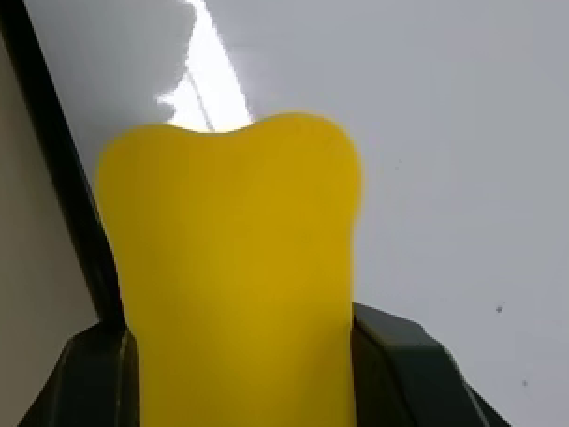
What's the camera's distance to the spot at x=289, y=160?
=> 9.5cm
Tell me: the spot at x=38, y=10 or the eraser at x=242, y=403, which is nearer the camera?
=> the eraser at x=242, y=403
Find the real distance, not the image one, between the spot at x=319, y=358 and the eraser at x=242, y=403.
=> 1.0cm
